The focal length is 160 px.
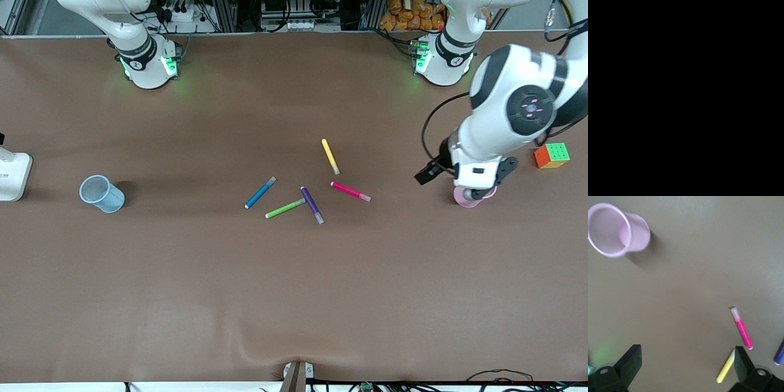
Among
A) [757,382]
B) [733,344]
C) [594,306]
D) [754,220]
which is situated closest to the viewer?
[757,382]

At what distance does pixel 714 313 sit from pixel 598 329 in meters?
0.362

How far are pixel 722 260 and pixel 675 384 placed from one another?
0.436 metres

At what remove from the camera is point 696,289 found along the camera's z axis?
0.407m

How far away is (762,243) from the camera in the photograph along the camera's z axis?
0.342 meters

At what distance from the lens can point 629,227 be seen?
289mm

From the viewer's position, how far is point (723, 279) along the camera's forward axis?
1.263ft

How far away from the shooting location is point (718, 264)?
376mm

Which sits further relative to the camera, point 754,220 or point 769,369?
point 769,369

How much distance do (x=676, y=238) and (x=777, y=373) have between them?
47.8cm

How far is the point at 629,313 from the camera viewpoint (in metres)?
0.467

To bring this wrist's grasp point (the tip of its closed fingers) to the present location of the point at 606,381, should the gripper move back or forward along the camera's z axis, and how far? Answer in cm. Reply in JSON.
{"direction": "back", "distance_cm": 6.3}

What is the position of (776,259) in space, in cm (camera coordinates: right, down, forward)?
(20.8, -8.0, 34.6)

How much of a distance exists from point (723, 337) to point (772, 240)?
10.91 inches

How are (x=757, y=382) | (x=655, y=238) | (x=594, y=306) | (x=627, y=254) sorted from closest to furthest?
(x=757, y=382)
(x=655, y=238)
(x=627, y=254)
(x=594, y=306)

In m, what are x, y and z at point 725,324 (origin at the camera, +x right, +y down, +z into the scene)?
(0.108, 0.082, 0.424)

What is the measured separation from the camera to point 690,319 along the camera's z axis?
0.438 m

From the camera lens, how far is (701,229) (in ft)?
1.170

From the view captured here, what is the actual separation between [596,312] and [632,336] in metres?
0.128

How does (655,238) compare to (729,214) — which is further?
(655,238)

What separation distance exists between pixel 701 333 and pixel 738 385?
0.367 meters

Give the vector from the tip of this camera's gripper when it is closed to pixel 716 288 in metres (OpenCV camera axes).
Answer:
(0.074, -0.078, 0.232)

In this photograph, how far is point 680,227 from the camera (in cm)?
36.5

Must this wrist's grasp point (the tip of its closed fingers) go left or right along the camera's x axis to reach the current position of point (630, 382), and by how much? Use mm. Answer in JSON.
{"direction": "left", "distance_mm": 47}

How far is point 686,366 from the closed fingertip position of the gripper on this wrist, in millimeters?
372

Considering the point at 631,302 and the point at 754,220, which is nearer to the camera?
the point at 754,220

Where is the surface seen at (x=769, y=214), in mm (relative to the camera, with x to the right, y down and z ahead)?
(176, -169, 321)
